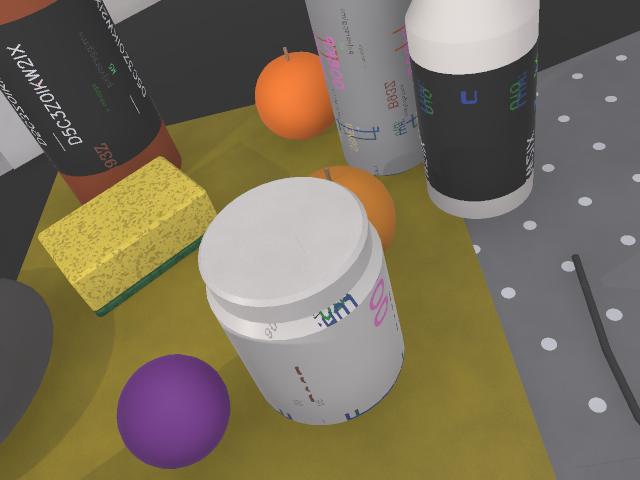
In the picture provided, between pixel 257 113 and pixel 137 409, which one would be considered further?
pixel 257 113

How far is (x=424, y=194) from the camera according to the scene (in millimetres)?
392

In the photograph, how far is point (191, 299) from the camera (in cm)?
37.6

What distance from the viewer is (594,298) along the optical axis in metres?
0.312

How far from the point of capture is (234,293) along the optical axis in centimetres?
23.3

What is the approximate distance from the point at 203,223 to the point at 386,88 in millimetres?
149

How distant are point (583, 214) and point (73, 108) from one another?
328 mm

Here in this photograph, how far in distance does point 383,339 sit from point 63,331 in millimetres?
225

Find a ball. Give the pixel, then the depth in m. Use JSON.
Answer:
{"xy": [173, 411], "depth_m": 0.264}

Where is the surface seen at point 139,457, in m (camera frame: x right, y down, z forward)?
(-0.083, 0.100, 0.272)

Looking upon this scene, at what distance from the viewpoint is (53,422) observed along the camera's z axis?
0.335 metres

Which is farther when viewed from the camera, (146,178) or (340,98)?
(146,178)

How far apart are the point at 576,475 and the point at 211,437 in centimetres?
16.2

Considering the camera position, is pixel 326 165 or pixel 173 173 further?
pixel 326 165

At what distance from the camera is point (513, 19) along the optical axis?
280 mm

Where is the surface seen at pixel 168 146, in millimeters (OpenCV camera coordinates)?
(-118, -73, 460)

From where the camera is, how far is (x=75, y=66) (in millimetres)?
375

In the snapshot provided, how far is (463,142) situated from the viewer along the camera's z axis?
32.7cm
